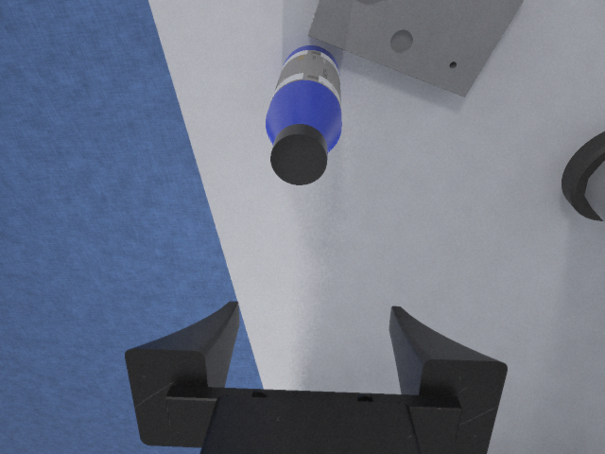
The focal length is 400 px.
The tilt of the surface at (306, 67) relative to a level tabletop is 90 deg.
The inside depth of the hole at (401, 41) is 0.2 inches.
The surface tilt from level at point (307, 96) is 70 deg.
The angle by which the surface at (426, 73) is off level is 0 deg.
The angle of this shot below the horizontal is 53 deg.
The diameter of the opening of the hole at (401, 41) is 0.6 inches.
